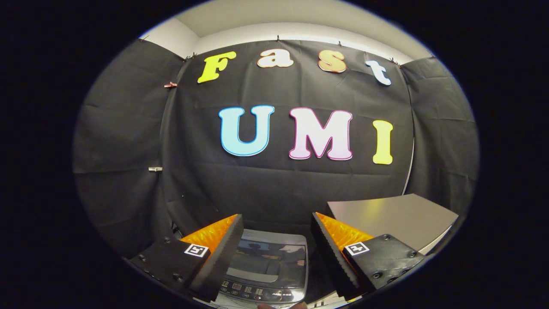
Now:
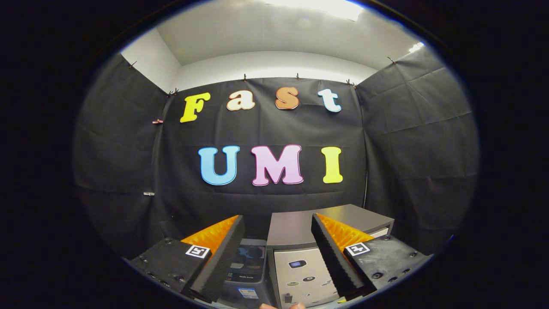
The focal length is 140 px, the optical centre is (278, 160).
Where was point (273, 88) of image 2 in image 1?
[314, 49]
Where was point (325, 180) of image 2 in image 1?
[375, 159]
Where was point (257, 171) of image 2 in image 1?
[297, 139]
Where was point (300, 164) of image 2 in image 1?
[350, 136]
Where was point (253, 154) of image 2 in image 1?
[293, 117]
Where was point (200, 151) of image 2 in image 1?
[221, 112]
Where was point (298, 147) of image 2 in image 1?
[349, 115]
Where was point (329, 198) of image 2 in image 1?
[376, 182]
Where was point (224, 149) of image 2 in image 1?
[253, 109]
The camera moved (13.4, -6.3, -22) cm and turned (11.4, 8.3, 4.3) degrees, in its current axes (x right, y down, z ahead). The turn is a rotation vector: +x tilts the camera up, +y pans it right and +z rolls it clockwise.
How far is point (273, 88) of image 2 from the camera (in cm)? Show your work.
Same point in image 1: (314, 49)
Lens distortion: too large to triangulate
Depth ≈ 111.7 cm
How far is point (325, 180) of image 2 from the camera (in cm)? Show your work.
Same point in image 1: (375, 159)
Lens distortion: too large to triangulate
Depth ≈ 99.4 cm
